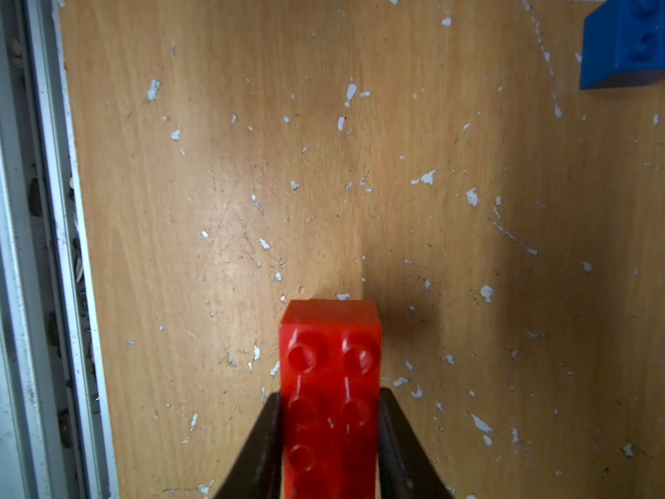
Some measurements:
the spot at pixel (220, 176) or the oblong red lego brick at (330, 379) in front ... the oblong red lego brick at (330, 379)
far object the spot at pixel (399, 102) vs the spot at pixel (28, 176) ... the spot at pixel (28, 176)
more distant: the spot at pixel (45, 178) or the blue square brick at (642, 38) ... the spot at pixel (45, 178)
